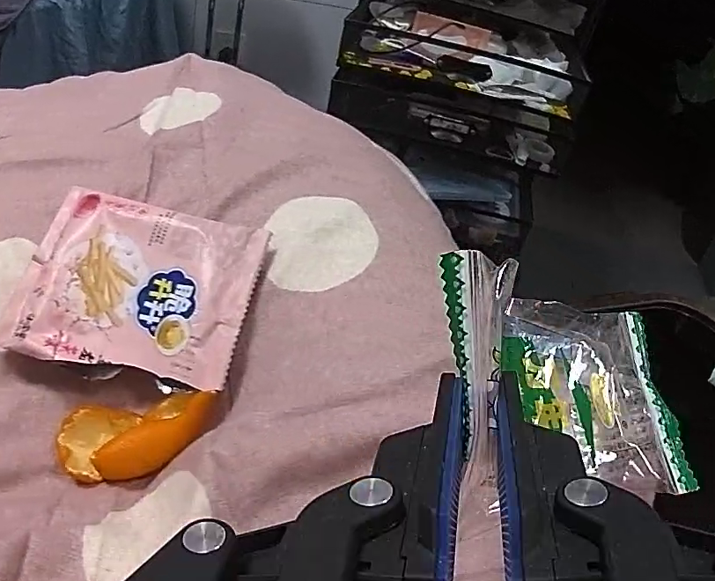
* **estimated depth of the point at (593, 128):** 255 cm
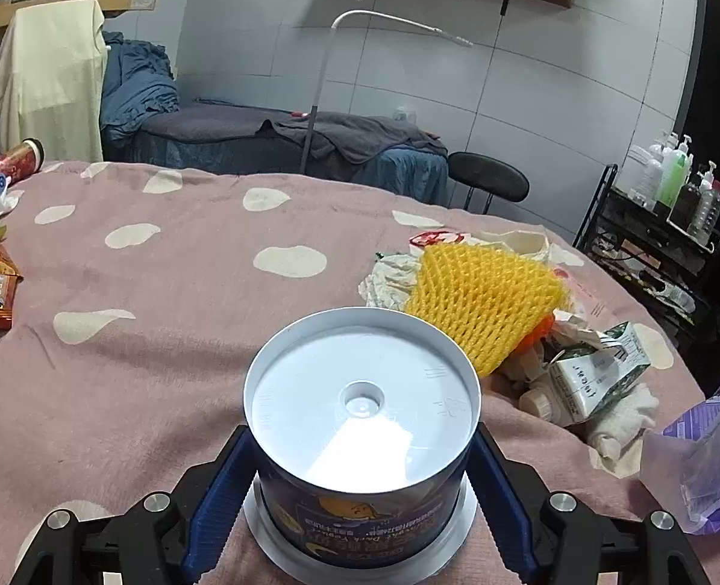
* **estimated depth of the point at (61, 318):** 21 cm
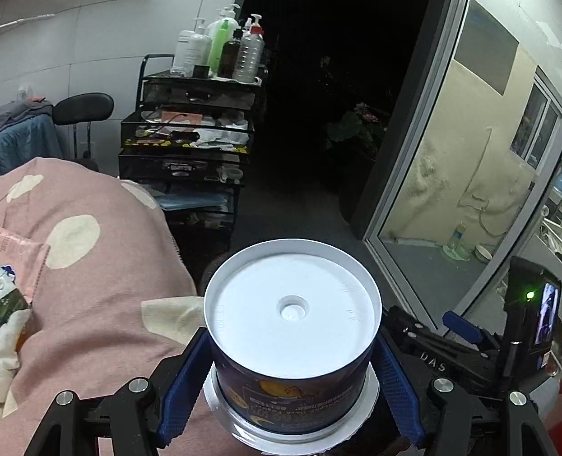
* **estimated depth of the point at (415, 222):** 169 cm
